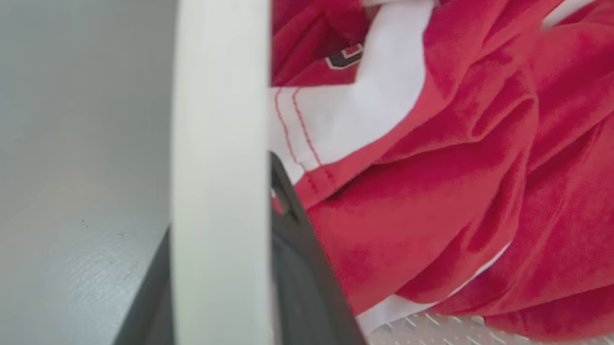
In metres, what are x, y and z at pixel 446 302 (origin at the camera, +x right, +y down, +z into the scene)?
(0.059, 0.055, 0.193)

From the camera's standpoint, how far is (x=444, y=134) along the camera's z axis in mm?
132

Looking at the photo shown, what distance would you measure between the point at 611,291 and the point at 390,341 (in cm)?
9.2

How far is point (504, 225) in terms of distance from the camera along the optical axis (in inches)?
6.54

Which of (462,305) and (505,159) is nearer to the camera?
(505,159)

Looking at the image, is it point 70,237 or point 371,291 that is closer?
point 371,291

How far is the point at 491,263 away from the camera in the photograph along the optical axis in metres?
0.179

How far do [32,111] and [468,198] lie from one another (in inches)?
7.20

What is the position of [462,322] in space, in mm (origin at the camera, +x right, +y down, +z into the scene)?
(73, 71, 214)

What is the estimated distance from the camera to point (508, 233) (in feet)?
0.561

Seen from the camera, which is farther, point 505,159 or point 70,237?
point 70,237

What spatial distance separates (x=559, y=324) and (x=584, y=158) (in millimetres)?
76

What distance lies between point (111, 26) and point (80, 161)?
2.62 inches

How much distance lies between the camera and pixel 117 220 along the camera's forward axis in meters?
0.192

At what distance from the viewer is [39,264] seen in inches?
7.27

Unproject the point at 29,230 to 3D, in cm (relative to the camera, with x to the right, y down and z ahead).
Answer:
(-13.6, 3.0, 17.9)

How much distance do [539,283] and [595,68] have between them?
0.090m

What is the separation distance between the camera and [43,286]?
18.8 cm

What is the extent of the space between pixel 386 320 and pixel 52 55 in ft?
0.631

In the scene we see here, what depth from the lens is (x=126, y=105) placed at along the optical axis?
7.01 inches

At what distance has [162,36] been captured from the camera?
17.5 cm
